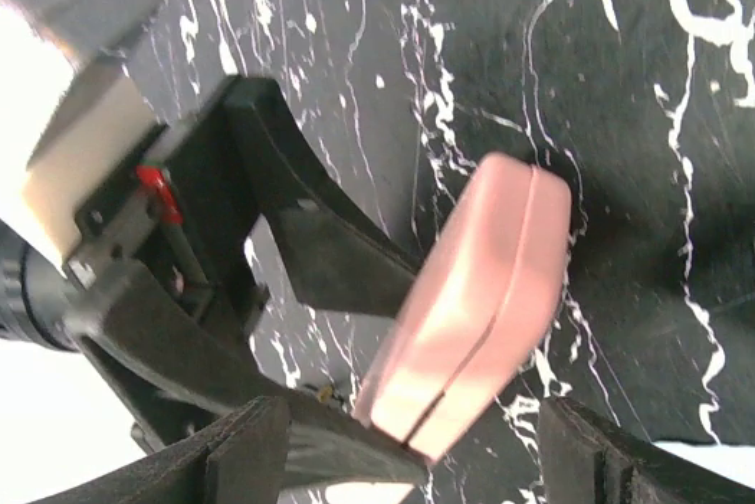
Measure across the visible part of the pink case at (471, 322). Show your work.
Real size ≈ 9.7 cm
Endpoints: (408, 444), (550, 173)
Size in pixels = √((550 − 408)² + (444 − 173)²) = 306 px
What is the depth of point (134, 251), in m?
0.17
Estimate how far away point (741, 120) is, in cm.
14.9
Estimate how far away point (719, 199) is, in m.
0.16
